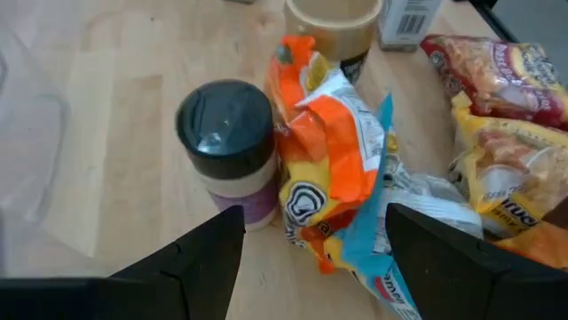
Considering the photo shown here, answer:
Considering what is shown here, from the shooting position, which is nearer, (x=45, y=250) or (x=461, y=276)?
(x=461, y=276)

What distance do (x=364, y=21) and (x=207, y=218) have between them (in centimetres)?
17.1

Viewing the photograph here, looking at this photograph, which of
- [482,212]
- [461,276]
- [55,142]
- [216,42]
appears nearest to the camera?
[461,276]

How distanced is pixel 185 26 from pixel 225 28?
46 millimetres

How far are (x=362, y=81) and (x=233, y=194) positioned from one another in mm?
201

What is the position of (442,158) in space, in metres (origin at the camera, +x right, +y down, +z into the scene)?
(0.134, -0.004, 0.246)

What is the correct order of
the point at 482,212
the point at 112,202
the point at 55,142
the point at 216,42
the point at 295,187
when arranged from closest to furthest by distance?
1. the point at 295,187
2. the point at 482,212
3. the point at 112,202
4. the point at 55,142
5. the point at 216,42

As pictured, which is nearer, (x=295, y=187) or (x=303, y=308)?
(x=295, y=187)

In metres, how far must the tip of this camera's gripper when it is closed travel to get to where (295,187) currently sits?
0.020

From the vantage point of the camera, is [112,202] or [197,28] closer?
[112,202]

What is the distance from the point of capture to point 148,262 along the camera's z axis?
6.4cm

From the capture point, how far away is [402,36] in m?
0.292

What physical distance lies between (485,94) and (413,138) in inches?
2.47

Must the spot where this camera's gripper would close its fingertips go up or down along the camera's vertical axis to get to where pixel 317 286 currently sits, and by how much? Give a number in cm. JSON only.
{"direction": "down", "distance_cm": 6.6}

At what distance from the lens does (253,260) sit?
205 mm

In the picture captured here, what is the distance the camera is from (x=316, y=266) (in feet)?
0.666

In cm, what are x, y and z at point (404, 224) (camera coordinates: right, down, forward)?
(3.8, 2.0, 9.2)

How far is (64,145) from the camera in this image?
251mm

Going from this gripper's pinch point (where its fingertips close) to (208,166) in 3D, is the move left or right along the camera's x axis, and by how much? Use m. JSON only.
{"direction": "left", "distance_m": 0.044}

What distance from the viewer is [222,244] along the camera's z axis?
8.1 cm

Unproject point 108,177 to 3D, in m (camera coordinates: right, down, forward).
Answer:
(-0.147, 0.012, 0.236)

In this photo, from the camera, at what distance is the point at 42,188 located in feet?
0.756

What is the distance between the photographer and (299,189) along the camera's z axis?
4.97 inches

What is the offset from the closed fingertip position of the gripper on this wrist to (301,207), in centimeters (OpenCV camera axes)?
(-0.4, 0.1, 1.8)

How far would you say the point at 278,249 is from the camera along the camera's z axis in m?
0.209

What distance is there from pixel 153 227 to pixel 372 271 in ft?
0.527

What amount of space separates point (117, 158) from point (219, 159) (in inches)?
6.77
